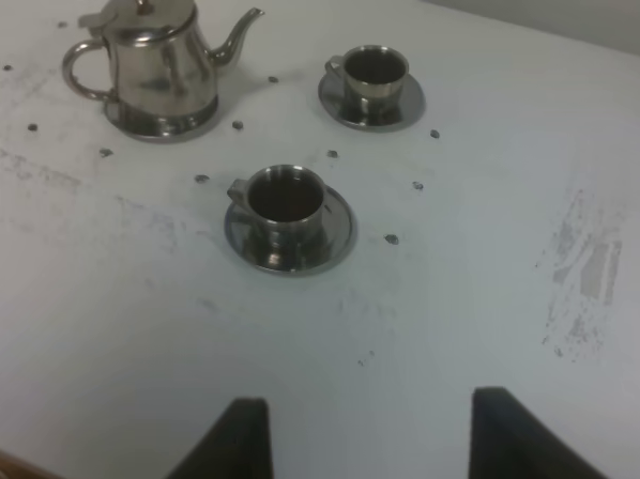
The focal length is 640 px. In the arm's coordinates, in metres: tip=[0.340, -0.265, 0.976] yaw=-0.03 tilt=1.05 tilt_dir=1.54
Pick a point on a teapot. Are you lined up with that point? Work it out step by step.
Teapot: pixel (160, 63)
Spot straight below the gripper: below the picture
Gap right in the picture ≈ -0.139 m
Gap up in the picture ≈ 0.373 m
Picture right, in the arm's axes = (cos(yaw), sin(yaw)) = (cos(-0.03), sin(-0.03)) = (1.000, -0.030)
Picture up, in the arm's axes = (-sin(yaw), cos(yaw)) = (0.030, 1.000)
Move = gap right * picture right + gap up * picture up = -0.139 * (1.000, -0.030) + 0.373 * (0.030, 1.000) = (-0.128, 0.377) m
New position = tip + move = (0.340, -0.265) + (-0.128, 0.377) = (0.212, 0.112) m
Length of the move = sqrt((-0.128)^2 + 0.377^2) = 0.398 m
Lined up (within 0.02 m)? 0.398 >= 0.02, so no
